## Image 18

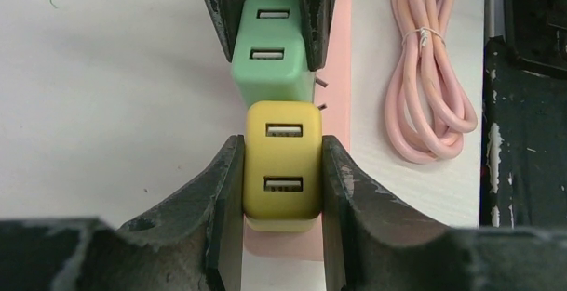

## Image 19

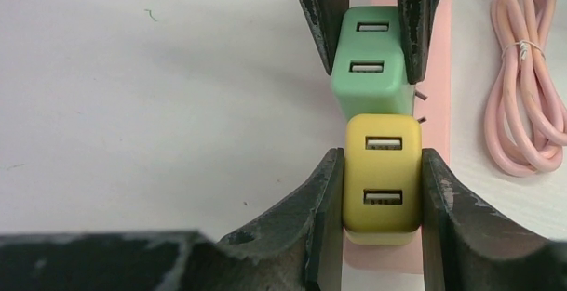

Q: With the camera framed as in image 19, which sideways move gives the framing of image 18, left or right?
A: right
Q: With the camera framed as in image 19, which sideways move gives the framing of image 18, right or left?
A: right
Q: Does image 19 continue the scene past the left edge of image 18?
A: yes
